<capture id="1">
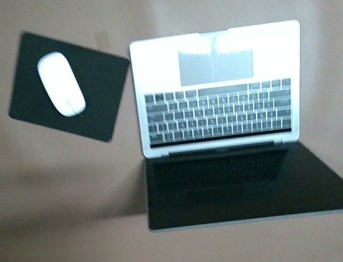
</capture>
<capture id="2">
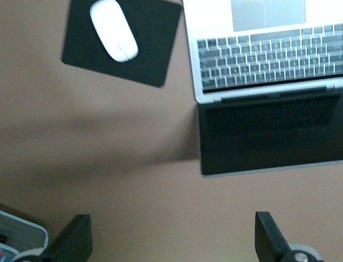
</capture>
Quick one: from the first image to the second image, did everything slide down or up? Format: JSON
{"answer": "up"}

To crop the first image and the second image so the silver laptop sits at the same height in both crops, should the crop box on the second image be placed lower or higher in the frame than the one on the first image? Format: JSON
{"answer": "higher"}

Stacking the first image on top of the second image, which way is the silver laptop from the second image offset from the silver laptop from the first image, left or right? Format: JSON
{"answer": "right"}

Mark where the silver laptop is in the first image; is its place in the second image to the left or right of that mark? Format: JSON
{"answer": "right"}

